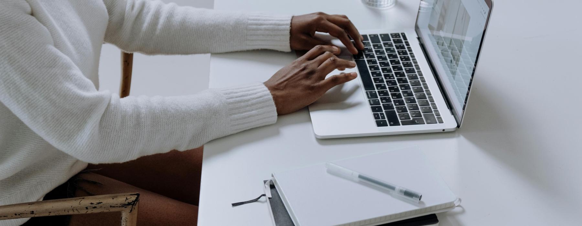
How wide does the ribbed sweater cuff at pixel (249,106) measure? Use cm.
8.0 cm.
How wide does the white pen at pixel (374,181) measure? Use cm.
1.1 cm.
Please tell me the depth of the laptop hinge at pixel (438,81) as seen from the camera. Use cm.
131.5 cm.
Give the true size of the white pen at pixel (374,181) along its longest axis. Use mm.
151 mm.
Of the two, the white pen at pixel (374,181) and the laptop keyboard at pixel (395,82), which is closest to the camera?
The white pen.
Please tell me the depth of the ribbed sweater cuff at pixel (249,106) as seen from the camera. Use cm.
122.4 cm.
